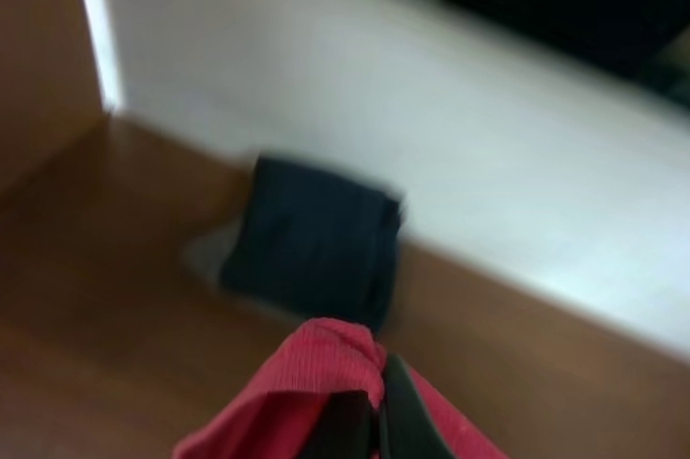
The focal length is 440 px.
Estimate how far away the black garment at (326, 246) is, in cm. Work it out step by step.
Actual span ≈ 24.8 cm
Opposite edges: (244, 219), (394, 269)
Apparent span = √((394 - 244)² + (269 - 219)²) = 158 px
Distance = focal length · actual span / apparent span = 440 · 24.8 / 158 = 69.1 cm
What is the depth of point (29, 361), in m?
0.536
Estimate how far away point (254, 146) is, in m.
0.810
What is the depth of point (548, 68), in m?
0.574
